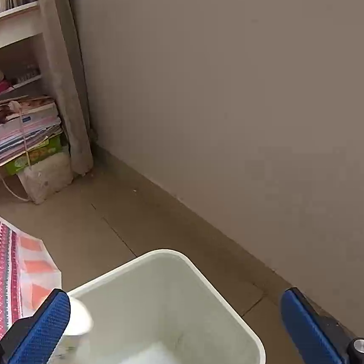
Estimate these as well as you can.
The range from the camera to the point at (196, 131) is 55.9 cm.
The range from the camera to the point at (242, 59) is 38.7 cm.
The camera is separated from the point at (296, 157) by 38.4 cm.
In this image, the depth of the point at (78, 231) is roughly 78.8 cm.
In this image, the depth of the point at (153, 261) is roughly 35.3 cm.
